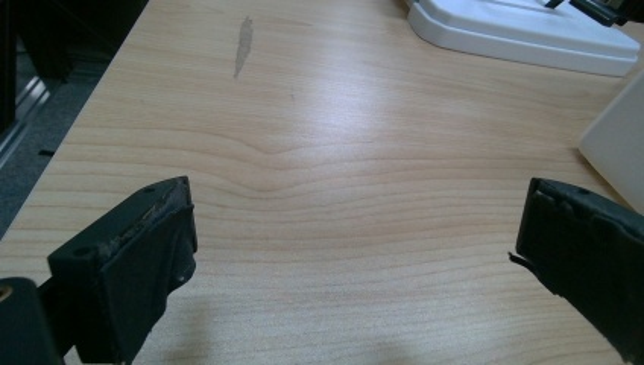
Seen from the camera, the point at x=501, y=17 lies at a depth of 33 centimeters.
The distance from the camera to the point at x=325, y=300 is 14 centimeters.
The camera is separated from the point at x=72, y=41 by 127 centimeters.
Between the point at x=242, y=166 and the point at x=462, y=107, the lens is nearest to the point at x=242, y=166.
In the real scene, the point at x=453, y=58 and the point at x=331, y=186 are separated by 23 centimeters, point to point.
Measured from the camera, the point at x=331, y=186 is 19 centimeters away.
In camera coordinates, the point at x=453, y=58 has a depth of 33 centimeters.
